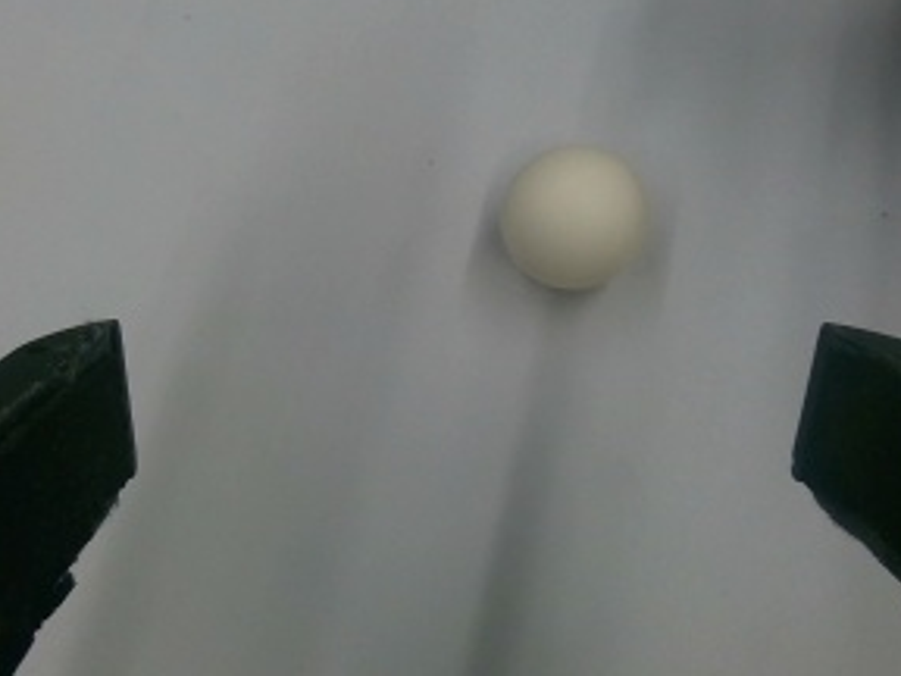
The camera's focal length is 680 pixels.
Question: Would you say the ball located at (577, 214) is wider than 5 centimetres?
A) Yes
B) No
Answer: B) No

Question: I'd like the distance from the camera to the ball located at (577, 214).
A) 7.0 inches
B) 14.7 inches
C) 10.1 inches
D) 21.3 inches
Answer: A) 7.0 inches

